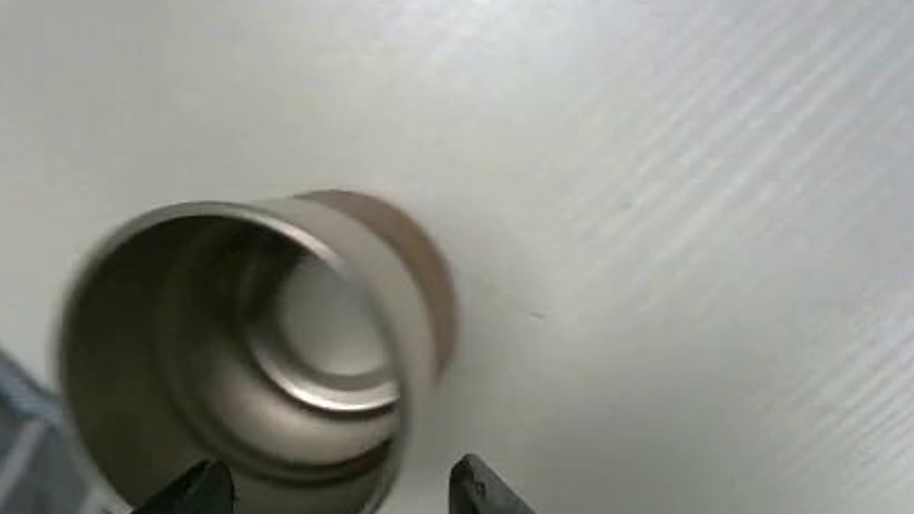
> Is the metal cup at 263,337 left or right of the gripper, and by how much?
Left by 2.5 centimeters
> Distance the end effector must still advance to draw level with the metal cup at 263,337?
Approx. 9.1 centimeters
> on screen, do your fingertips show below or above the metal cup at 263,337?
Below
